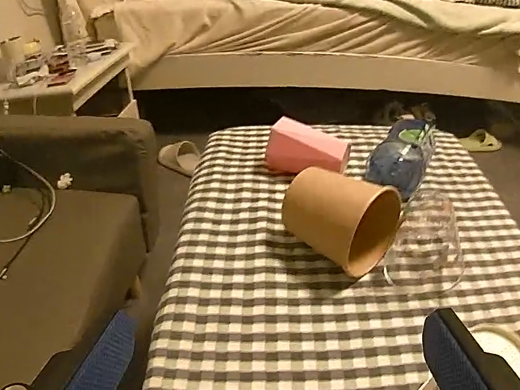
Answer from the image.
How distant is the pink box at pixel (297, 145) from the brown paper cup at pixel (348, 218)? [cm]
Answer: 17.8
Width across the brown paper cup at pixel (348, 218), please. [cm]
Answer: 7.6
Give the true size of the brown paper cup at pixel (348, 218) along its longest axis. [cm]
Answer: 11.8
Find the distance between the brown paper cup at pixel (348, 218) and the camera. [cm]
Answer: 34.3
